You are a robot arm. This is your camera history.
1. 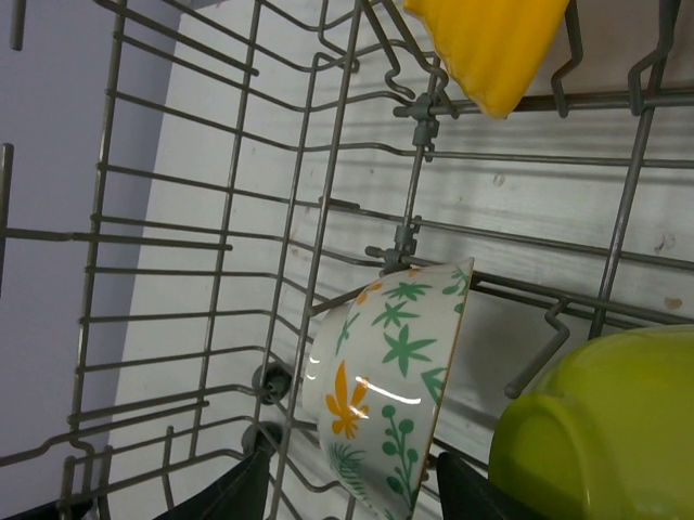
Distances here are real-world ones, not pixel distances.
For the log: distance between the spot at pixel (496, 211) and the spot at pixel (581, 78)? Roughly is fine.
Around 7 centimeters.
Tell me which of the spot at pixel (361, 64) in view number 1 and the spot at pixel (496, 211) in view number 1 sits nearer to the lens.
Closer: the spot at pixel (496, 211) in view number 1
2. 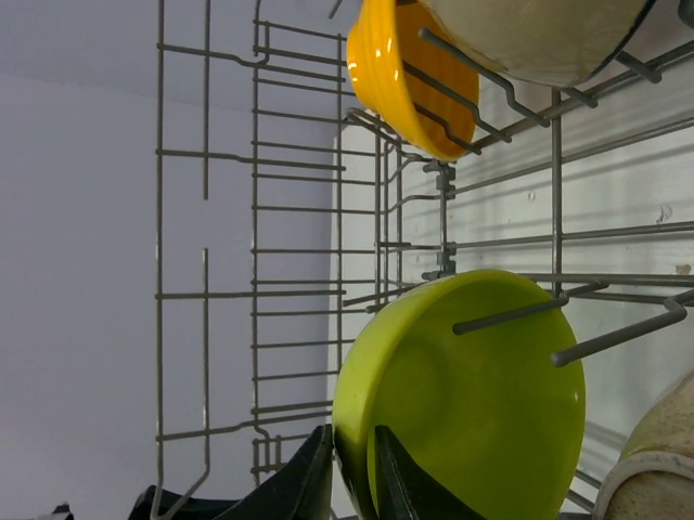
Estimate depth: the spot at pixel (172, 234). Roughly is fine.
That's 66 centimeters.
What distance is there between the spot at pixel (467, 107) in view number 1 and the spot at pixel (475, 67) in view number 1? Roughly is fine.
About 10 centimeters, straight-line.
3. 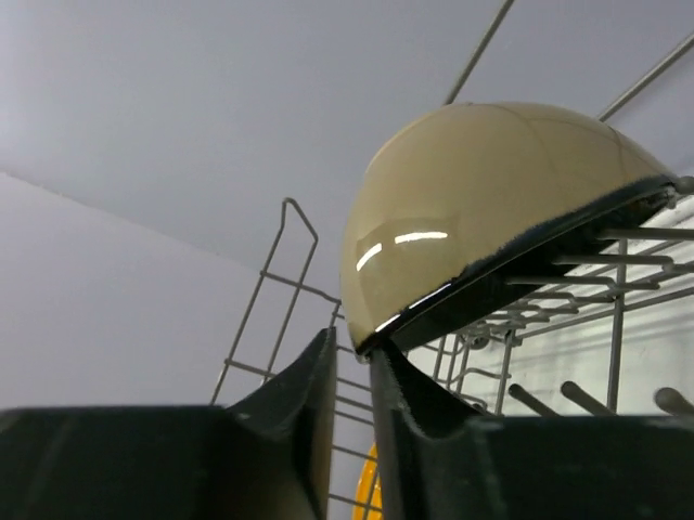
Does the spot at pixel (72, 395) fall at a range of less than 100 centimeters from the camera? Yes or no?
yes
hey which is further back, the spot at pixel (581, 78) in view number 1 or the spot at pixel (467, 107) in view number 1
I think the spot at pixel (467, 107) in view number 1.
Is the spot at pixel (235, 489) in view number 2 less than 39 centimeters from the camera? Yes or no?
no
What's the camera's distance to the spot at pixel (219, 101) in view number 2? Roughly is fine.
Looks like 64 centimeters.
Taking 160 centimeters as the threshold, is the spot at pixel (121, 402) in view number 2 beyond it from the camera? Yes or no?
no
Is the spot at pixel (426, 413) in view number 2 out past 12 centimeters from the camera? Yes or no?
yes
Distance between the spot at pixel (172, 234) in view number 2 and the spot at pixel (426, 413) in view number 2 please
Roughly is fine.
Around 59 centimeters.
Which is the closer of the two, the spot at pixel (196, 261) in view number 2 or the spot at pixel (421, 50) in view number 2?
The spot at pixel (421, 50) in view number 2 is closer to the camera.
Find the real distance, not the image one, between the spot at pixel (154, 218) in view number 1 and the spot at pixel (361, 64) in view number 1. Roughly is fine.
33 centimeters
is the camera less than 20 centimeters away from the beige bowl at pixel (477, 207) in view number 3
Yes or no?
yes
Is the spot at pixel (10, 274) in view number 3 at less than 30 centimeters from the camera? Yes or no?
no
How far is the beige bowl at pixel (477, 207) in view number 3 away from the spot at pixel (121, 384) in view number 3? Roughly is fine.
About 74 centimeters, straight-line.
